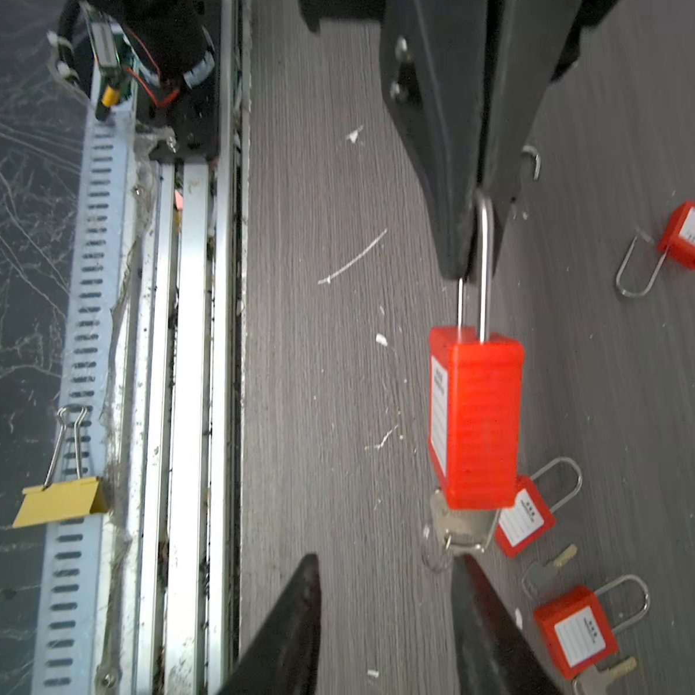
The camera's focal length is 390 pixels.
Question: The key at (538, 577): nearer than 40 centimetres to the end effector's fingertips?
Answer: Yep.

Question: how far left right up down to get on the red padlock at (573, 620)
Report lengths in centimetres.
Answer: Right by 13.5 centimetres; down by 20.5 centimetres.

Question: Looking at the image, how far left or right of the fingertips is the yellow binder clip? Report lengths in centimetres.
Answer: Left by 22.7 centimetres.

